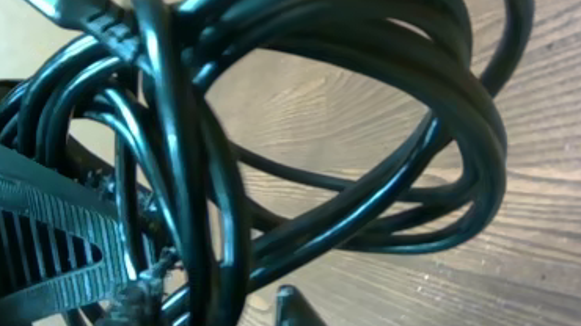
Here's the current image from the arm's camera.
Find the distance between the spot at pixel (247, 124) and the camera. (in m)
Approx. 0.849 m.

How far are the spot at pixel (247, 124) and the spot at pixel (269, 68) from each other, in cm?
Approx. 10.1 cm.

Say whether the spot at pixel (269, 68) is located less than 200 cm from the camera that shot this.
Yes.

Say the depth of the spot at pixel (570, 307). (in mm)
Approx. 307 mm.

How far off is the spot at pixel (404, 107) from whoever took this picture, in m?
Approx. 0.484 m.

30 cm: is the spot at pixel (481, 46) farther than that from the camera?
Yes.

